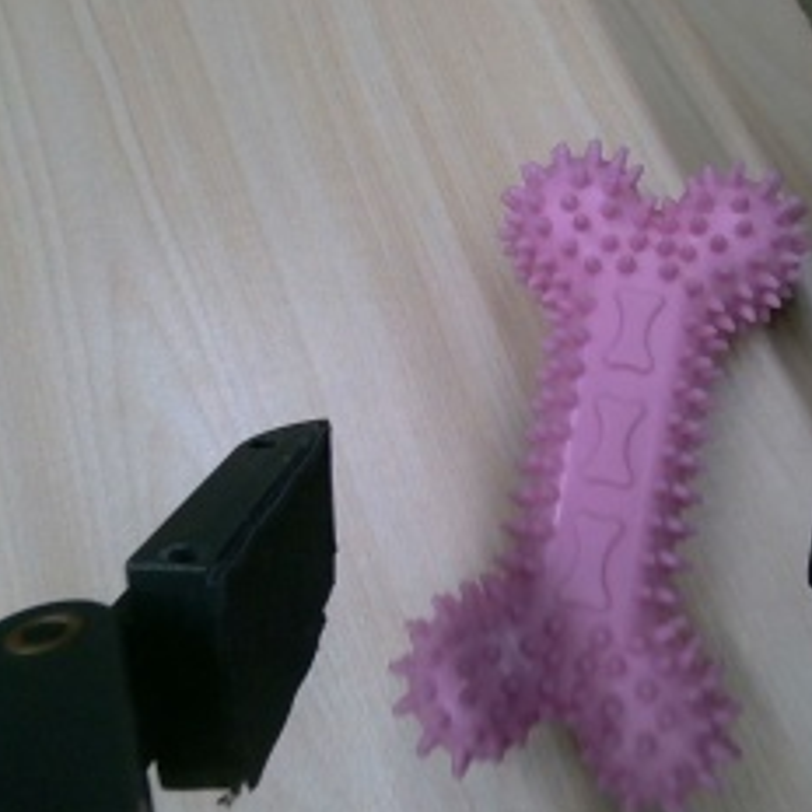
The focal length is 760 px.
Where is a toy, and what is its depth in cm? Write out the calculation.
Pixel: (624, 467)
Edges: (562, 727), (652, 195)
Size in the image = sqrt((652 - 562)**2 + (727 - 195)**2) = 540 px
Actual size ~ 9.6 cm
Depth = focal length * actual size / size in the image = 760 * 9.6 / 540 = 13.5 cm
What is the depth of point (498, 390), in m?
0.165
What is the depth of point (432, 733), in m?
0.125
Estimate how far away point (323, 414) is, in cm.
16.8
